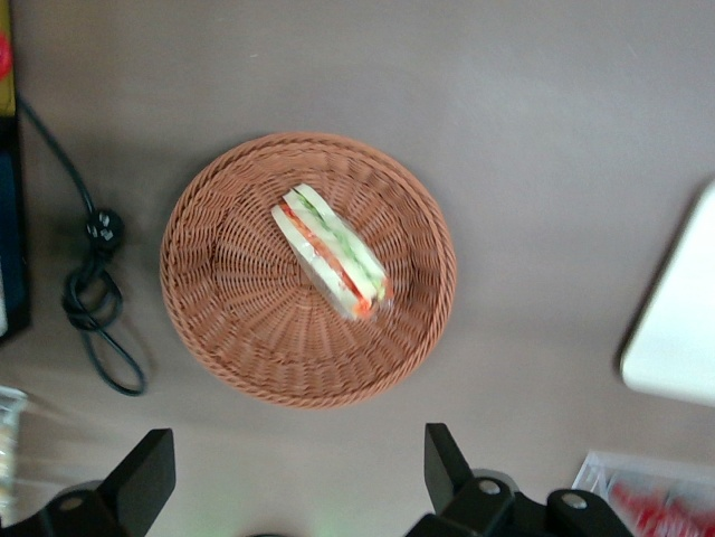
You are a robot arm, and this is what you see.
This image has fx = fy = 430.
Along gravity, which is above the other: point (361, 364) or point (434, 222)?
point (434, 222)

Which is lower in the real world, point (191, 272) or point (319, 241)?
point (191, 272)

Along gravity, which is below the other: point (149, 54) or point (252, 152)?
point (149, 54)

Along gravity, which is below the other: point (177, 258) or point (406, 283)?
point (406, 283)

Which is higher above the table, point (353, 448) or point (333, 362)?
point (333, 362)

